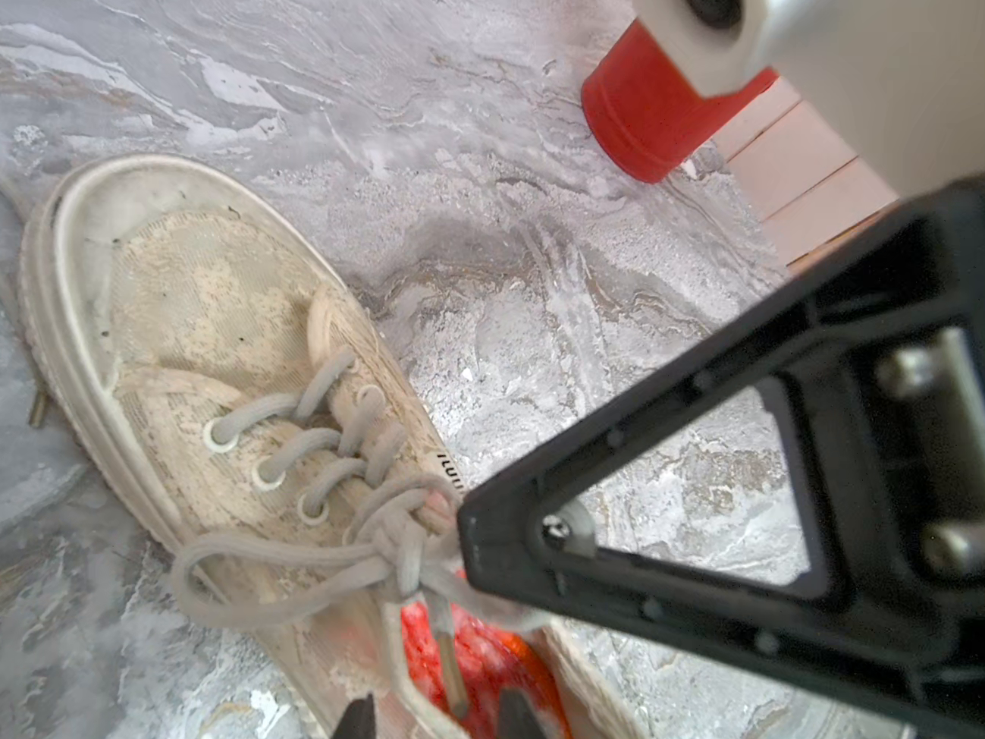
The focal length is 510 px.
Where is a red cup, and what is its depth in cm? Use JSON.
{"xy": [650, 118], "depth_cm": 33.2}
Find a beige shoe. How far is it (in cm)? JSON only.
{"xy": [230, 387], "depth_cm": 14.0}
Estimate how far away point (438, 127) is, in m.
0.285
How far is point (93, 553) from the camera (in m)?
0.157
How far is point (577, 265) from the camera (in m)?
0.308
